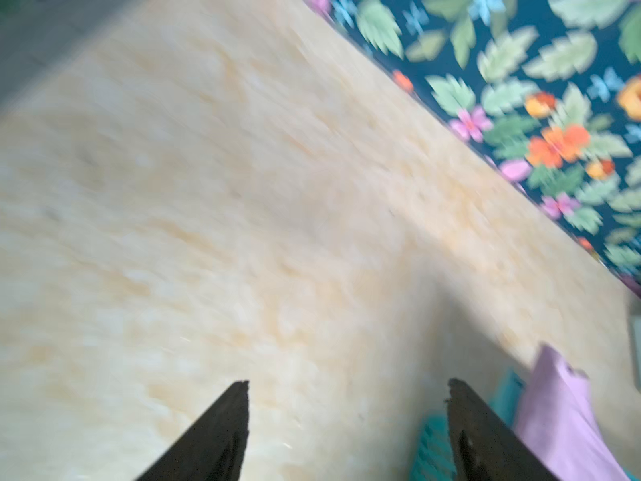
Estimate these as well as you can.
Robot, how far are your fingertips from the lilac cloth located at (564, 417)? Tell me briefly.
roughly 8.4 inches
